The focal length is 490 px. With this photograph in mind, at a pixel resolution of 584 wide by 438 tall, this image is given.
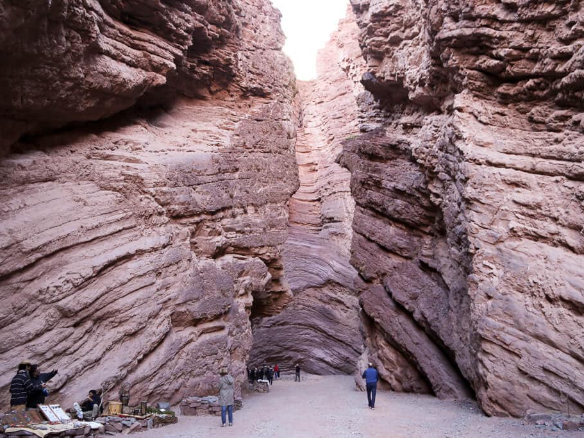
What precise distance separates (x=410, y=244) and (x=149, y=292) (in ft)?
25.0

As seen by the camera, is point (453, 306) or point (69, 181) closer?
point (69, 181)

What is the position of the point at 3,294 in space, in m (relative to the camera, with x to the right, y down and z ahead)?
(-4.59, 1.19, 7.82)

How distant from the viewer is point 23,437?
19.2ft

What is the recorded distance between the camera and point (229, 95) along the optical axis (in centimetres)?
1485

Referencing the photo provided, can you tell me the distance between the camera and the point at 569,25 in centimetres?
918

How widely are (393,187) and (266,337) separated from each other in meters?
13.0

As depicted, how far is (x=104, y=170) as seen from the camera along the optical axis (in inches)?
403

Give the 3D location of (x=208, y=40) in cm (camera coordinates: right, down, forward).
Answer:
(-232, -495, 1368)

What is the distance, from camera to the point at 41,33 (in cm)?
742

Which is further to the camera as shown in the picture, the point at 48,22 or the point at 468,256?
the point at 468,256

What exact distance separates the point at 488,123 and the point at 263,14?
358 inches

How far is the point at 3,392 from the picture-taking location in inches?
284

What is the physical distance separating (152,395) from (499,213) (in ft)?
25.1

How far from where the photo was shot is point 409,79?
1387cm

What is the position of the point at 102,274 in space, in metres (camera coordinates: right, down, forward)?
(-3.64, 1.07, 9.42)

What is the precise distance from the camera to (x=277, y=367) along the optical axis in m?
25.7

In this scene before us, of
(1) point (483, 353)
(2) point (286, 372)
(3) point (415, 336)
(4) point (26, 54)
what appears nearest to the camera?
(4) point (26, 54)

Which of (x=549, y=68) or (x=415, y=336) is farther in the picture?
(x=415, y=336)

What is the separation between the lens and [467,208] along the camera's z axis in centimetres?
988

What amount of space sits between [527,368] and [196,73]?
429 inches

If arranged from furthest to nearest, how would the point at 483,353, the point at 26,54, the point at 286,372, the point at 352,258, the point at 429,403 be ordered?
1. the point at 286,372
2. the point at 352,258
3. the point at 429,403
4. the point at 483,353
5. the point at 26,54

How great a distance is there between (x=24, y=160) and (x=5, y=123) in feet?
2.48
